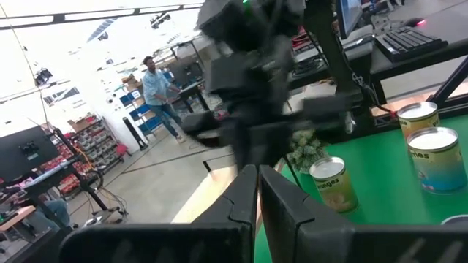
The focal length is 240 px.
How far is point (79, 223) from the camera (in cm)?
335.7
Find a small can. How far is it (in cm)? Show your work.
Location: (329, 172)
Edges: (323, 158), (343, 212)
Size in the image = √((343 − 323)² + (212 − 158)²) = 58 px
Real size ≈ 11.1 cm
Distance from the camera = focal length × real size ÷ size in the image = 240 × 11.1 ÷ 58 = 45.9 cm
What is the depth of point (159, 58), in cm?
556.8
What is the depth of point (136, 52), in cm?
545.5
